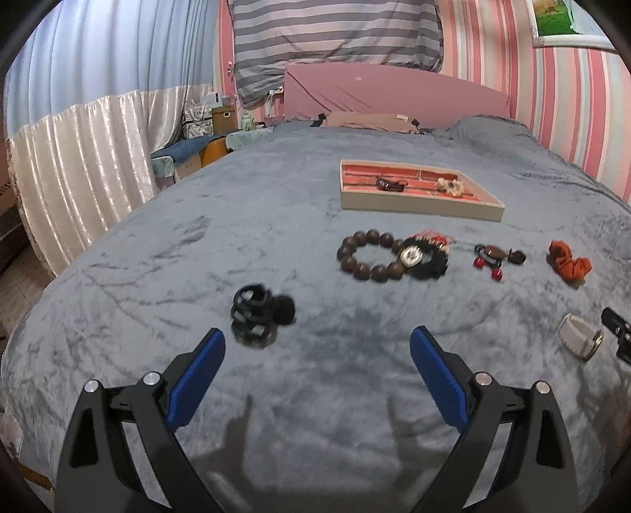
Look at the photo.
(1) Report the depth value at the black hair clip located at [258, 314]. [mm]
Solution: Estimated at 187 mm.
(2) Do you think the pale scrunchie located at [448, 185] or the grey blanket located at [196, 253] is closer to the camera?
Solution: That's the grey blanket.
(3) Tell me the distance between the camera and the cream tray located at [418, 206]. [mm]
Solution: 389 mm from the camera.
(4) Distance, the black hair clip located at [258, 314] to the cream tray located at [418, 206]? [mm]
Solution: I get 330 mm.
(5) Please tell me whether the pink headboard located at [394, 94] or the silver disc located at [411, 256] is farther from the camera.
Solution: The farther one is the pink headboard.
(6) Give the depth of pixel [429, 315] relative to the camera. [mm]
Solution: I'd say 215 mm.
